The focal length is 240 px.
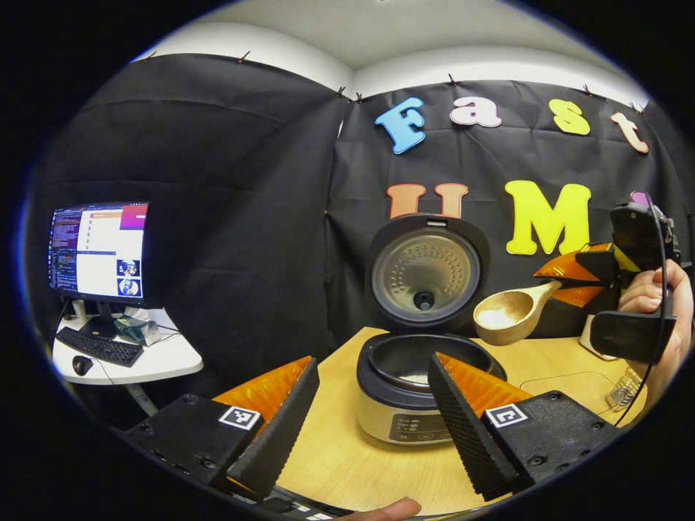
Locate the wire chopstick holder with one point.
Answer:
(623,392)

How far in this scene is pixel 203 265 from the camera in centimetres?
69.6

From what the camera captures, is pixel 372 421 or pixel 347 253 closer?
pixel 372 421

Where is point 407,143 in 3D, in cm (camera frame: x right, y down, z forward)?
(24.5, -58.6, 86.2)

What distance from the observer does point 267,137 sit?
0.78 metres

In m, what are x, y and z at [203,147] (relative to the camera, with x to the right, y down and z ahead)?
(-0.533, -0.447, 0.602)

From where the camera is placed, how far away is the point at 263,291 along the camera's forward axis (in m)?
0.85

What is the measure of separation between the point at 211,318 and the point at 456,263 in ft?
2.67

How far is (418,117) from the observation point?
81.7 centimetres

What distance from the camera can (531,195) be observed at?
0.56 meters

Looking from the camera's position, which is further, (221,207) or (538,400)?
(221,207)

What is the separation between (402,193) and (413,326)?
2.155 ft

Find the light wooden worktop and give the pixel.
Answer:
(349,463)

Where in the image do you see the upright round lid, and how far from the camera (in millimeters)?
(426, 271), 380 millimeters

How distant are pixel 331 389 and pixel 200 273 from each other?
61.0 centimetres

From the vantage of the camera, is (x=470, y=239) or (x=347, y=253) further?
(x=347, y=253)

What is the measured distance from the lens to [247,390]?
0.312 feet

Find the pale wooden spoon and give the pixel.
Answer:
[511, 316]

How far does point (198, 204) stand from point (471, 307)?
2.839ft

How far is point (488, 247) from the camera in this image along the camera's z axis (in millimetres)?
323

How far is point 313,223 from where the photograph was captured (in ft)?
3.23
